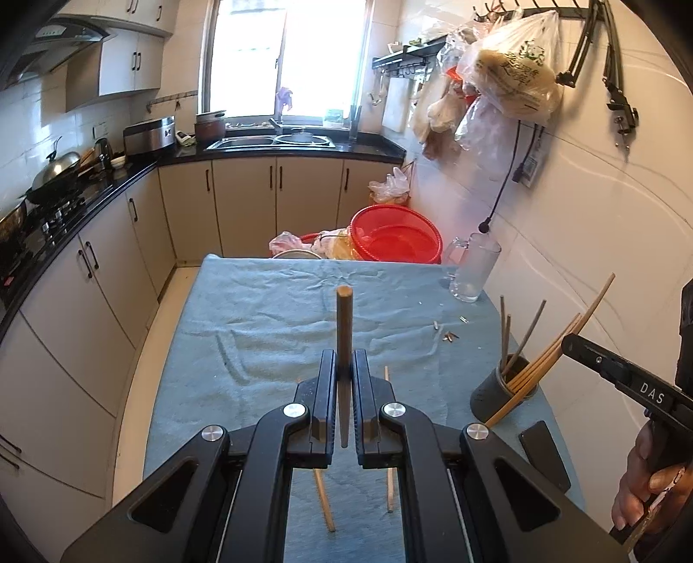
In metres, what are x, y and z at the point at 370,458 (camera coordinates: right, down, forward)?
(0.008, 0.048, 0.064)

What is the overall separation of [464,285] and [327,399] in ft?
1.89

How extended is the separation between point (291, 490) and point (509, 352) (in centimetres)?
49.0

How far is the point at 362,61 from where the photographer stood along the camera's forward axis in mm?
1341

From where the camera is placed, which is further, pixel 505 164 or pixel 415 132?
pixel 415 132

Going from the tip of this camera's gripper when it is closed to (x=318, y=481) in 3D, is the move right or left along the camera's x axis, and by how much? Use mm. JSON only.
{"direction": "left", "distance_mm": 32}

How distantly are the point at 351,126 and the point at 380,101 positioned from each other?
280 millimetres

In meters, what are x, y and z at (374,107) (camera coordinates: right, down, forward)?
(0.210, -1.278, 1.546)

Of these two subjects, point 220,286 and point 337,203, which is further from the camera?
point 337,203

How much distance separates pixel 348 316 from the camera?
0.10 m

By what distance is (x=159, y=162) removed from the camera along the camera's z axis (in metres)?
1.11

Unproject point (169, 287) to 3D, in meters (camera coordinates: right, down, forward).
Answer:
(-1.138, -0.008, 1.468)

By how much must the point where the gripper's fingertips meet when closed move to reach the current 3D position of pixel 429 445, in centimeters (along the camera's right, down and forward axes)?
(2.3, 0.8, -7.0)

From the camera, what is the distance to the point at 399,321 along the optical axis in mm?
517

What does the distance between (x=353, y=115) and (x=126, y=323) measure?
1867 mm

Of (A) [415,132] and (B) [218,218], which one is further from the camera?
(B) [218,218]

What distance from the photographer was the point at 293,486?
0.26 meters

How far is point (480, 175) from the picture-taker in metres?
0.76

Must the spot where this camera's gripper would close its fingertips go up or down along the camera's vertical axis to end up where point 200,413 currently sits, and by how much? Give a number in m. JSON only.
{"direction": "down", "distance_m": 0.145}

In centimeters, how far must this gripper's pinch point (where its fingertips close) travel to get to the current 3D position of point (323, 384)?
4.0

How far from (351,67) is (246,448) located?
212.6 centimetres

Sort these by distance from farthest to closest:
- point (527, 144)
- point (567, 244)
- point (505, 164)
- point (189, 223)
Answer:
1. point (189, 223)
2. point (505, 164)
3. point (527, 144)
4. point (567, 244)

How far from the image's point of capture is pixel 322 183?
55.48 inches

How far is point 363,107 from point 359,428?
6.514 feet

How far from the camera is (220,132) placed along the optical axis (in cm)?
140.7

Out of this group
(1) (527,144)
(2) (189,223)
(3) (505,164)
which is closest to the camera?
(1) (527,144)

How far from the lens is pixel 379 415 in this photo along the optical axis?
0.08 metres
